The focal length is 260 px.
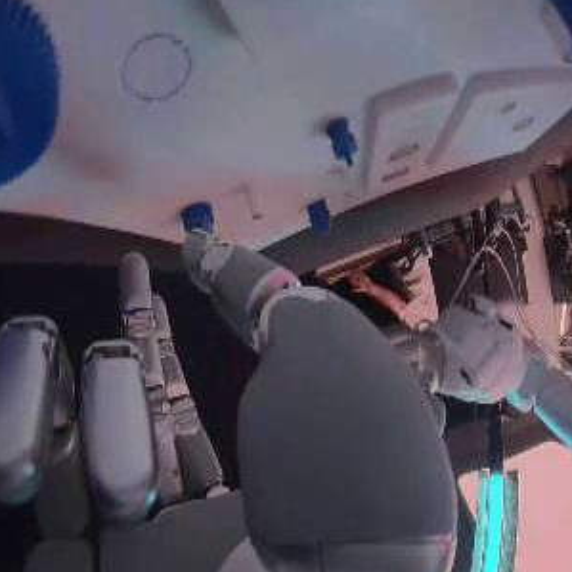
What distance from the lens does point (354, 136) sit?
0.550ft

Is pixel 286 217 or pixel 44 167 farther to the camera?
pixel 286 217

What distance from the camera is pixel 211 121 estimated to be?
0.110 m

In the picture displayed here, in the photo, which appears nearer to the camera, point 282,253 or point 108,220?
point 108,220

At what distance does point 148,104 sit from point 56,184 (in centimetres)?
5.4

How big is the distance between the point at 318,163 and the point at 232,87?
100 millimetres

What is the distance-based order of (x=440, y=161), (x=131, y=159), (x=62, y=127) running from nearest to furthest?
(x=62, y=127), (x=131, y=159), (x=440, y=161)

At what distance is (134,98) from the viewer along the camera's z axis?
7.8 centimetres

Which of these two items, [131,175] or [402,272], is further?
[402,272]

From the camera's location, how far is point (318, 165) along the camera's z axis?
18.9cm

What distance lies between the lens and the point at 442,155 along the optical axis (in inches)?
8.50

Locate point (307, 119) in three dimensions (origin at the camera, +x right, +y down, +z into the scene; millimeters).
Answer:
(14, -73, 135)

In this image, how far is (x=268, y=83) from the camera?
0.103m

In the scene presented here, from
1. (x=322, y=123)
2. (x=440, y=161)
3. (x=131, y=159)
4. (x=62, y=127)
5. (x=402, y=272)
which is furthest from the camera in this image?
(x=402, y=272)

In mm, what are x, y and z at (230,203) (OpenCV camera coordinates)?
(-40, -51, 192)

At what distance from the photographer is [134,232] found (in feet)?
0.541

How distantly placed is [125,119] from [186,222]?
9.0cm

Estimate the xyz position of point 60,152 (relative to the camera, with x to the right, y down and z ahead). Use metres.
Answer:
(-0.086, -0.049, 0.075)

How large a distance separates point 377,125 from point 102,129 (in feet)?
0.470

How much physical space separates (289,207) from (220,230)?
6.6cm

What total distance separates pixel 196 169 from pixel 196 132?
0.027 m

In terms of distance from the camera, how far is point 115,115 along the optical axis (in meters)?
0.079

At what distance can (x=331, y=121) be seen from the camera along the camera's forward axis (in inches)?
5.69
